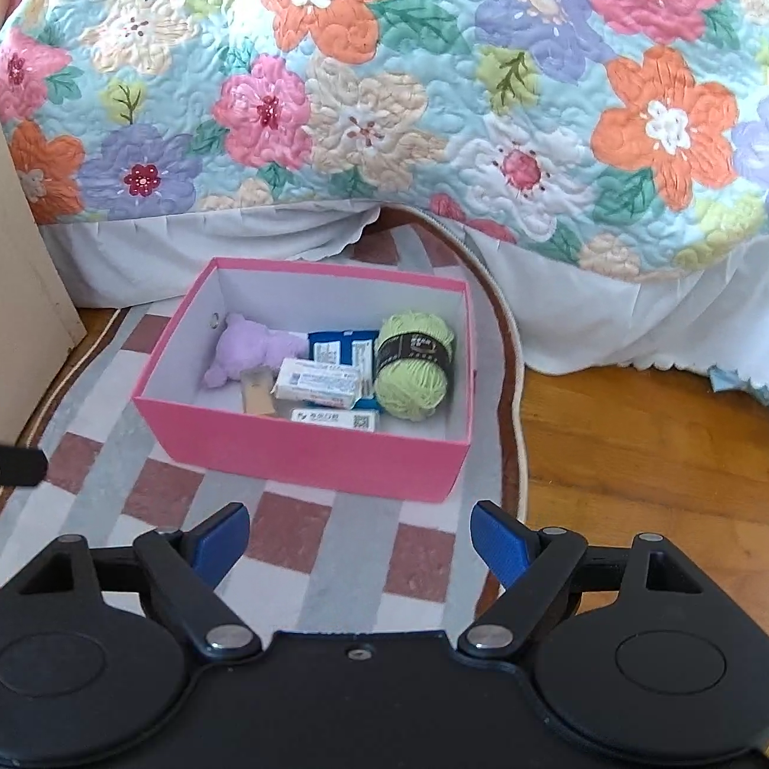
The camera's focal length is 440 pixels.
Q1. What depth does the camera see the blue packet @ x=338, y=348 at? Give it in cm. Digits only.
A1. 49

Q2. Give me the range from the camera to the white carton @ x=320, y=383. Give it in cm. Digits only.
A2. 42

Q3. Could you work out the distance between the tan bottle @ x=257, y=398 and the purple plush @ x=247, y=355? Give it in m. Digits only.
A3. 0.06

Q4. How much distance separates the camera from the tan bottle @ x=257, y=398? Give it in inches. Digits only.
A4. 17

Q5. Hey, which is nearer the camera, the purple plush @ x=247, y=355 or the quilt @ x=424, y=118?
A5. quilt

